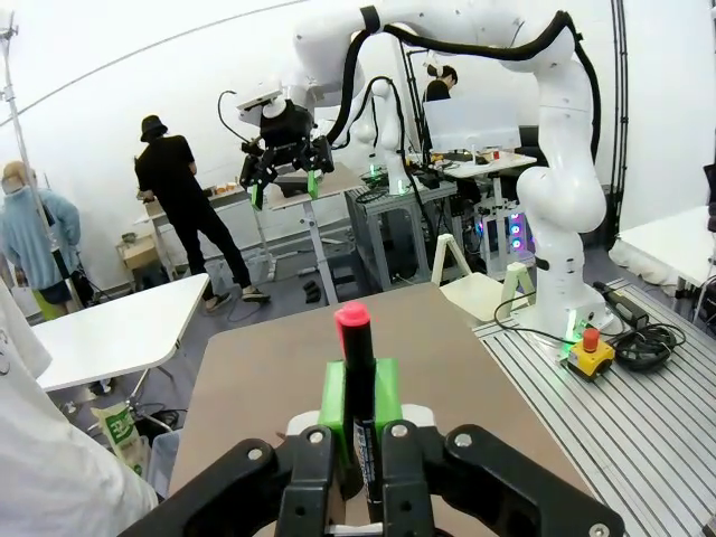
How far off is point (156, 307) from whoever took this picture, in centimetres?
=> 128
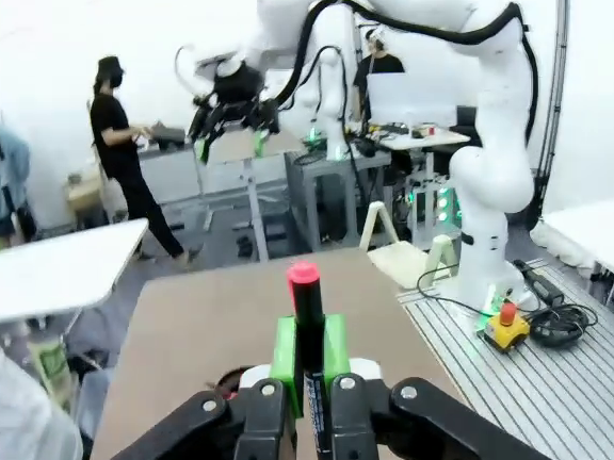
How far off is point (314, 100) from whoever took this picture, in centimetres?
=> 302
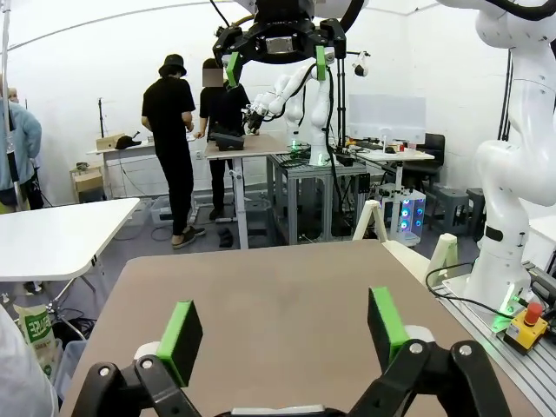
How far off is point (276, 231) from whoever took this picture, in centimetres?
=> 248
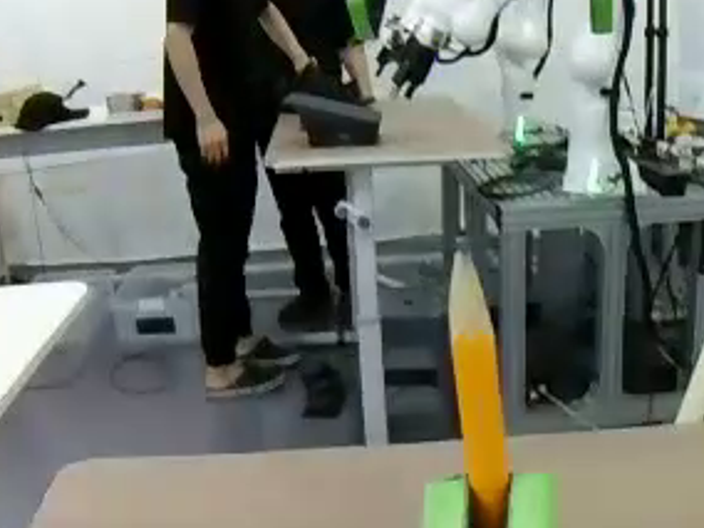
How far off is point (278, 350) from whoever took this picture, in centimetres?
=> 324
